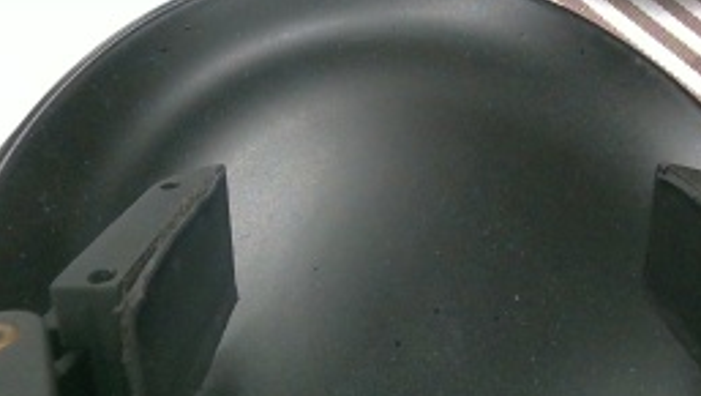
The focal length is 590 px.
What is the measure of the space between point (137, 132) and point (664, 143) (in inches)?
6.04

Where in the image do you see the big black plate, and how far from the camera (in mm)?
(415, 148), 172 mm

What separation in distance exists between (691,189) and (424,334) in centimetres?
7.7

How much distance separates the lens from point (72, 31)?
18.6cm

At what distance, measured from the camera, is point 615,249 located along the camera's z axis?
0.557ft

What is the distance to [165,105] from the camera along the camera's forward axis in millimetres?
153

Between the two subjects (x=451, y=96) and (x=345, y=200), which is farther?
(x=451, y=96)

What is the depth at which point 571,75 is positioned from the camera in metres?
0.185

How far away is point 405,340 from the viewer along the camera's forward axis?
0.147m

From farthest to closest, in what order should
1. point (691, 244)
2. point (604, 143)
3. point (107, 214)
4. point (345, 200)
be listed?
1. point (604, 143)
2. point (345, 200)
3. point (107, 214)
4. point (691, 244)

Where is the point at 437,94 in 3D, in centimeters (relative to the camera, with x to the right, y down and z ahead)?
(2.7, -3.2, 18.1)

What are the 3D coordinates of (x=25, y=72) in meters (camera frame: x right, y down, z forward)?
(-0.095, -0.037, 0.177)

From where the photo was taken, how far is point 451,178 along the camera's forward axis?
17.0 cm

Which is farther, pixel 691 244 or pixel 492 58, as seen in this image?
pixel 492 58

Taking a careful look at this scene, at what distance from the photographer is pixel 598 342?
0.156 meters

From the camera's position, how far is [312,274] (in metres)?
0.150

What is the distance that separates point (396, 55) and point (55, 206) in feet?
0.339

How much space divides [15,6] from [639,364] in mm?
211
